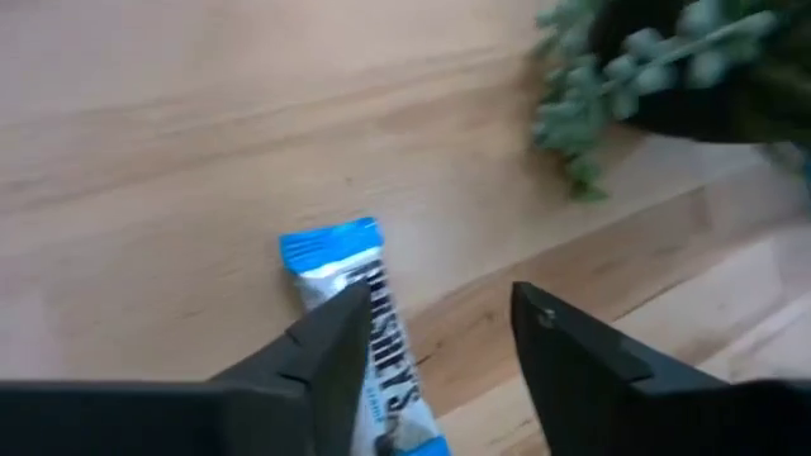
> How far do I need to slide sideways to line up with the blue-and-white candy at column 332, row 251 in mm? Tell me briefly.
Around 34 millimeters left.
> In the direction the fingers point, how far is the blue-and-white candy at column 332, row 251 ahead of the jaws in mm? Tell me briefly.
Still 23 millimeters.
